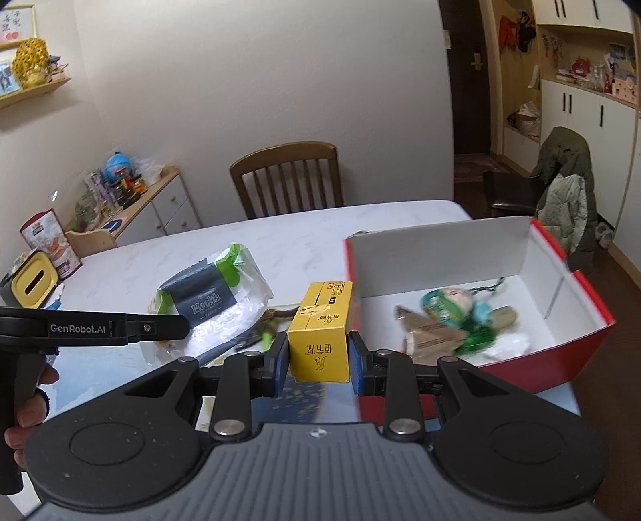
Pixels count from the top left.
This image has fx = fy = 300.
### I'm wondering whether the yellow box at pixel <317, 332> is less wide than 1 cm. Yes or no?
no

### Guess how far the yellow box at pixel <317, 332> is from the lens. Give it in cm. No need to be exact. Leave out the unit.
13

